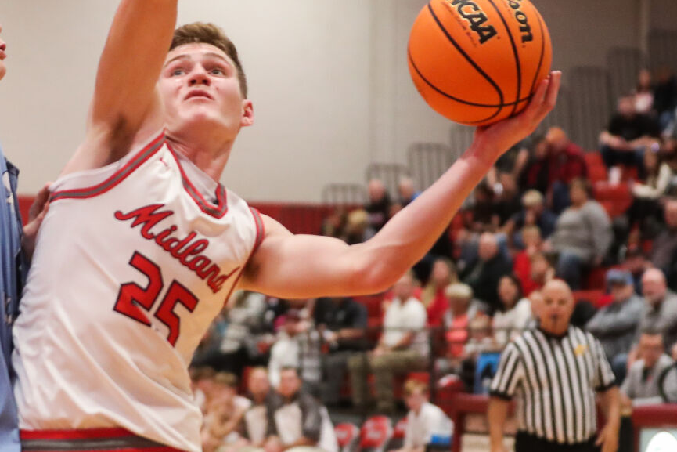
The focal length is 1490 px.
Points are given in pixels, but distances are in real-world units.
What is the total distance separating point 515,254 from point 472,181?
1441 cm

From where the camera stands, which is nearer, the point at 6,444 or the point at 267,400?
the point at 6,444

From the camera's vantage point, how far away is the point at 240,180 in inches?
855

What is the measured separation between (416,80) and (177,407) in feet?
3.19

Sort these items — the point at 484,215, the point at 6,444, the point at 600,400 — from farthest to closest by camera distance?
the point at 484,215 → the point at 600,400 → the point at 6,444

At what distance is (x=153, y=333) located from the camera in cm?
288

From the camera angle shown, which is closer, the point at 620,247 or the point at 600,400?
the point at 600,400

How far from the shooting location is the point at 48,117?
20.9 meters

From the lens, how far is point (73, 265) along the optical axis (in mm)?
2860

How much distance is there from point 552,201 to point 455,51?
50.4ft

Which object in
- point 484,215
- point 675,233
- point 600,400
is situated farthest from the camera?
point 484,215

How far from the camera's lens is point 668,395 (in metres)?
12.1

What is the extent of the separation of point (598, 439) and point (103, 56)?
655 cm

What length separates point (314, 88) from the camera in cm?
2227

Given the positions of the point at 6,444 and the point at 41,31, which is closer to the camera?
the point at 6,444

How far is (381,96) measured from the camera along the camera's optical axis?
2260 centimetres

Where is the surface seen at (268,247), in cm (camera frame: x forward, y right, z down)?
(318, -15, 5)

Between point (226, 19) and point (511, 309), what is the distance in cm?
813

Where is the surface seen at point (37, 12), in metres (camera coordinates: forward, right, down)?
(20.89, -4.24, -3.01)

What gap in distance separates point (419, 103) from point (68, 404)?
2039cm

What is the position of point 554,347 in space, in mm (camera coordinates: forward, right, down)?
(8578, 1223, 691)

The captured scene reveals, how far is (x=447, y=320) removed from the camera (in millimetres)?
16028

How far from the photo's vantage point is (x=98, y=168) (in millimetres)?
2932
